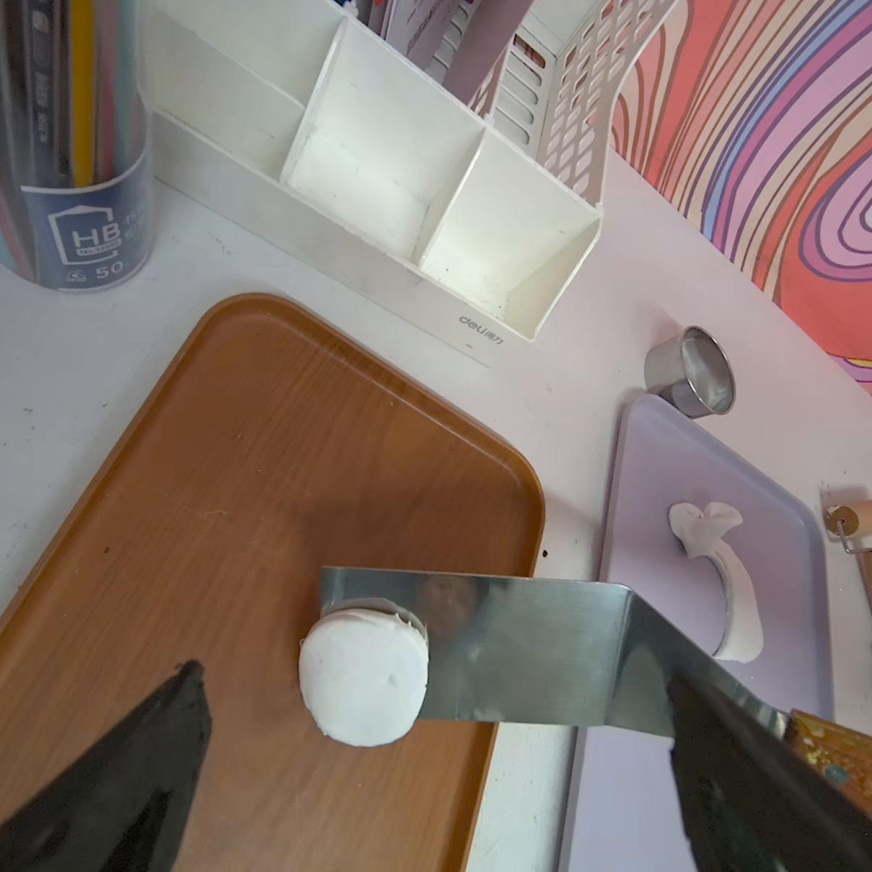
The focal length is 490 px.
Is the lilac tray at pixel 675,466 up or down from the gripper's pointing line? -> In gripper coordinates, pointing straight at the lilac tray at pixel 675,466 requires the gripper to move down.
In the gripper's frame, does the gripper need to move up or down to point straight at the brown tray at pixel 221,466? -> For pointing at the brown tray at pixel 221,466, the required vertical shift in the gripper frame is down.
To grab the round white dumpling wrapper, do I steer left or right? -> Compared with the jaws, the round white dumpling wrapper is off to the left.
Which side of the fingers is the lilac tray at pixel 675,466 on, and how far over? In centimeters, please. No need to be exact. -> Measured sideways from the fingers, the position of the lilac tray at pixel 675,466 is 20 cm to the right.
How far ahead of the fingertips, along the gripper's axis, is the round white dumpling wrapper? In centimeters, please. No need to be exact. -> In the gripper's forward direction, the gap from the tips to the round white dumpling wrapper measures 7 cm.
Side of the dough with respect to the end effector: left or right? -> The dough lies to the gripper's right.
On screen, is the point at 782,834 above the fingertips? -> No.
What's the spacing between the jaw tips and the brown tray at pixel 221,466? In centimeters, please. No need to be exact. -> The distance separating the brown tray at pixel 221,466 from the fingertips is 17 cm.
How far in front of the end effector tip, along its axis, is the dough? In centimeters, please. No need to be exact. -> Along the gripper's pointing direction, the dough lies ahead of the fingertips by 23 cm.
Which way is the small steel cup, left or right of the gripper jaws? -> Relative to my fingers, the small steel cup is on my right.
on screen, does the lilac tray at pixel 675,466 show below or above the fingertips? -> In the shot, the lilac tray at pixel 675,466 is above the fingertips.
